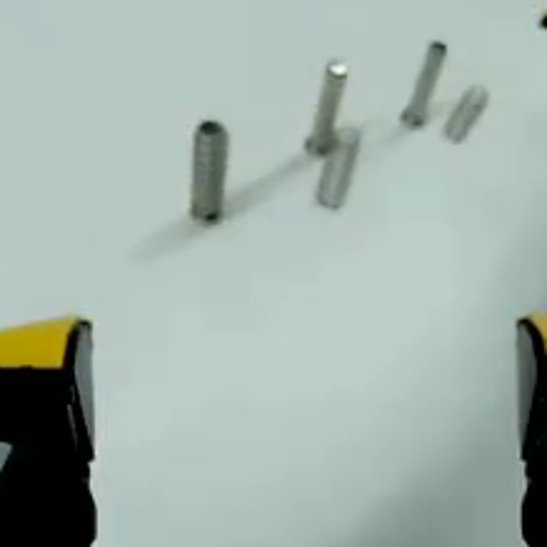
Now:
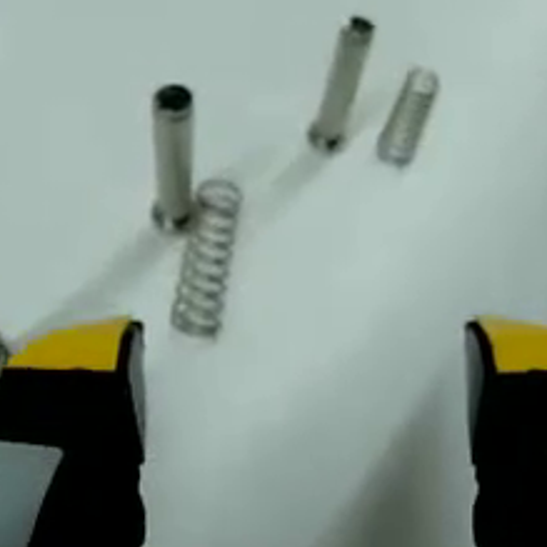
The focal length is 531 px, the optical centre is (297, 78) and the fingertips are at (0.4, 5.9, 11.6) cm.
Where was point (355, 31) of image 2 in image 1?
[435, 50]
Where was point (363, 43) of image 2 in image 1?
[440, 59]
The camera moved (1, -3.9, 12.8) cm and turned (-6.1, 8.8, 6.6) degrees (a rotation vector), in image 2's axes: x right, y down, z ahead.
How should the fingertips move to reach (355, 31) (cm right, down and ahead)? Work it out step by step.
Same point in image 1: (435, 50)
Lens distortion: small
Without the rotation = (435, 50) rotated by (6.1, -8.8, -6.6) degrees = (345, -17)
Parallax in y = -17 - 31 = -48 px
Pixels from centre = -17 - 78 = -95 px
Depth = (focal length * move down - pixels from centre * move ahead) / parallax = (531 * (-3.9) - (-95) * 12.8) / (-48) = (-2070.9 - (-1216)) / (-48) = -854.9 / (-48) = 17.8 cm
Right of the camera = (x - centre x) * depth / focal length = (355 - 297) * 17.8 / 531 = 1.9 cm
Down from the camera = (y - centre y) * depth / focal length = (31 - 78) * 17.8 / 531 = -1.6 cm
Offset = (right, down, depth) - fingertips = (1.9, -1.6, 17.8) - (0.4, 5.9, 11.6) = (1.5, -7.5, 6.2) cm
Is that point where the fingertips would close? no
